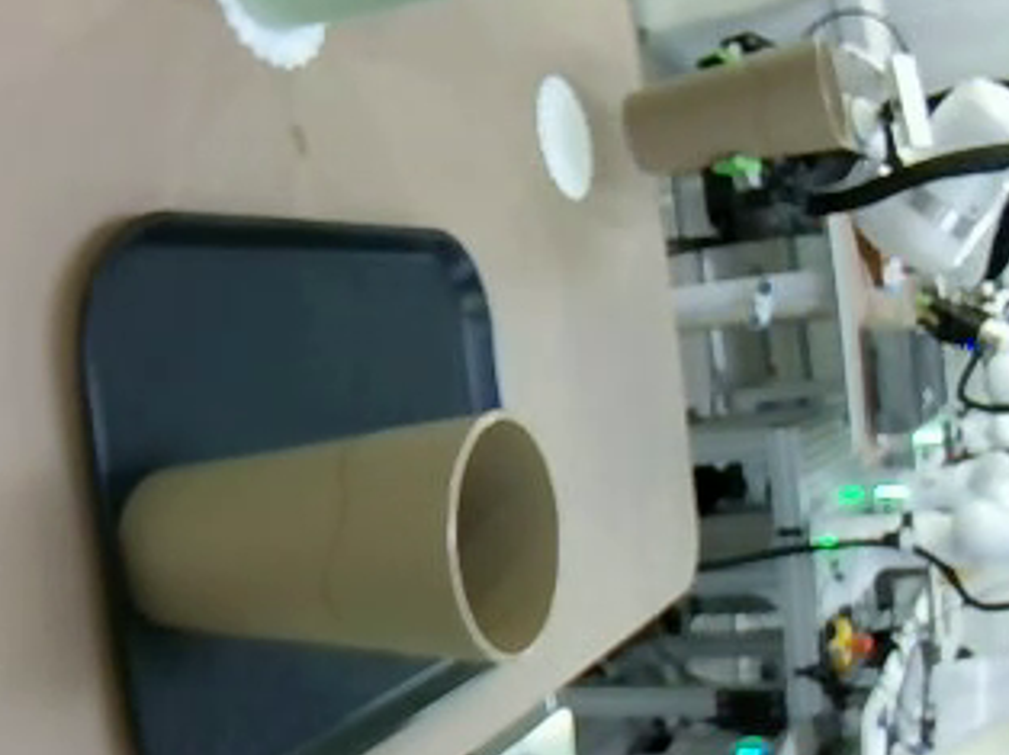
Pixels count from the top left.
Q1. What gripper opening do I need for the tan cup at pixel [406, 541]? Use inches. Tell me briefly.
A1. That'd be about 2.8 in.

